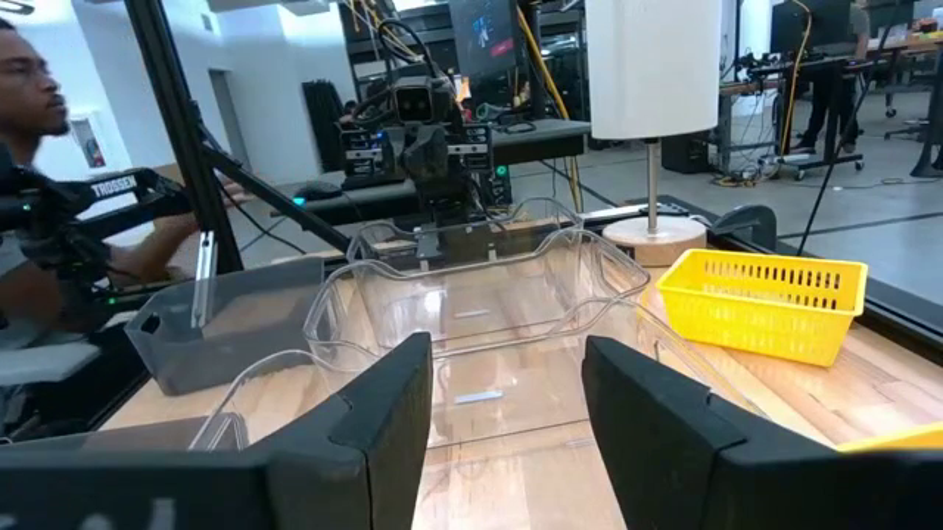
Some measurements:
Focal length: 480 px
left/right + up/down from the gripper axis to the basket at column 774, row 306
238mm right; 110mm down
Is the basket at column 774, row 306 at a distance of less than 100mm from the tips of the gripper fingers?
no
